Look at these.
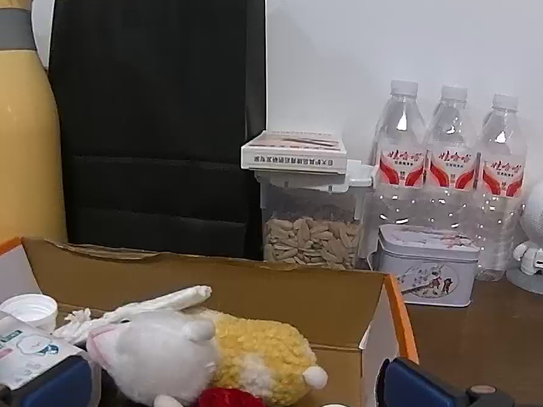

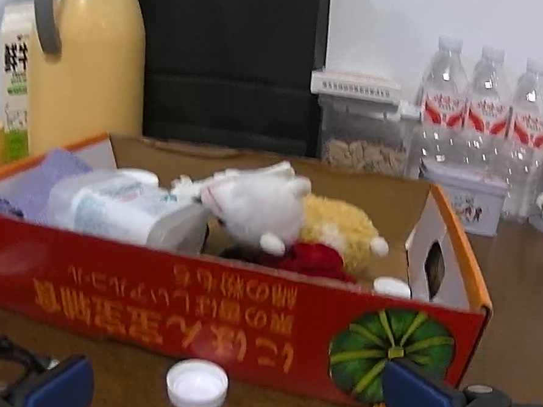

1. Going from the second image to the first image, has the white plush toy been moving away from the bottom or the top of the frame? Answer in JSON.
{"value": "the top"}
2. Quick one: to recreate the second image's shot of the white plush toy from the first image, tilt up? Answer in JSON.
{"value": "no"}
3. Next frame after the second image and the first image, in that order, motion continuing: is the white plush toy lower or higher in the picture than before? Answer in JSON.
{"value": "lower"}
